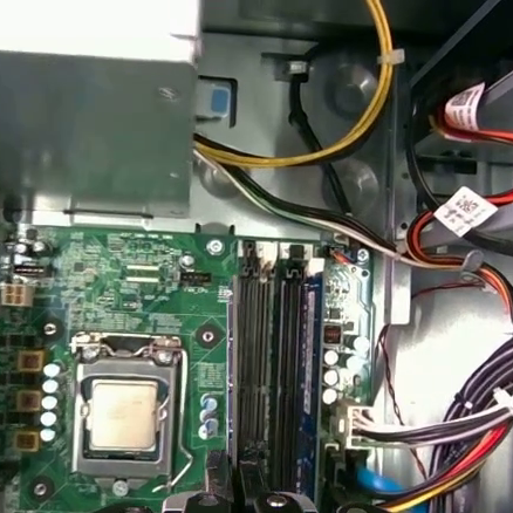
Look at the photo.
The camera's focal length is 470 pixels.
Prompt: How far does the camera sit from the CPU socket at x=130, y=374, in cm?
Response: It's roughly 21.6 cm from the lens.

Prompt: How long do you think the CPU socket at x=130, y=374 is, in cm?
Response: I'd put the CPU socket at x=130, y=374 at 6.7 cm.

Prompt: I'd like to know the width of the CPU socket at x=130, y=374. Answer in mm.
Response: I'd estimate 47 mm.

